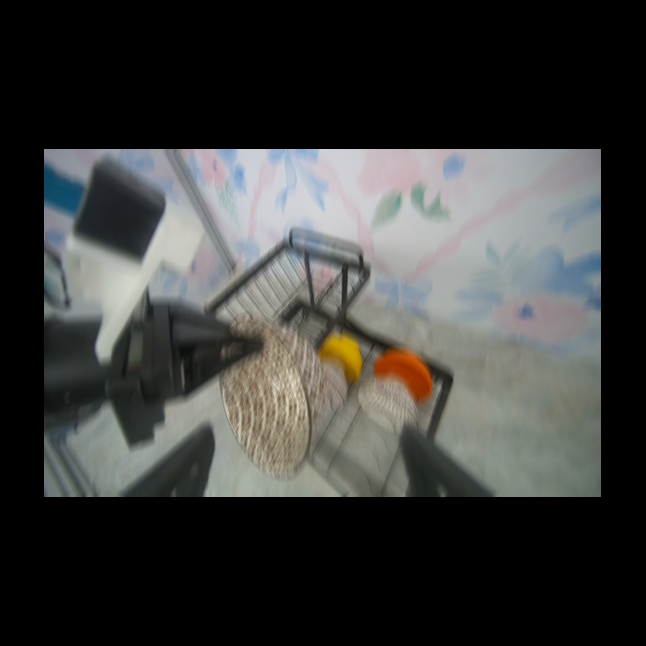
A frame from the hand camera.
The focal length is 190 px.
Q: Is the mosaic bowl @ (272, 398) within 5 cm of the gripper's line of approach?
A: No
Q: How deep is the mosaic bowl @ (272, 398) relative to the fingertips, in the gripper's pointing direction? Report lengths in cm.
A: I'd say 8.7 cm.
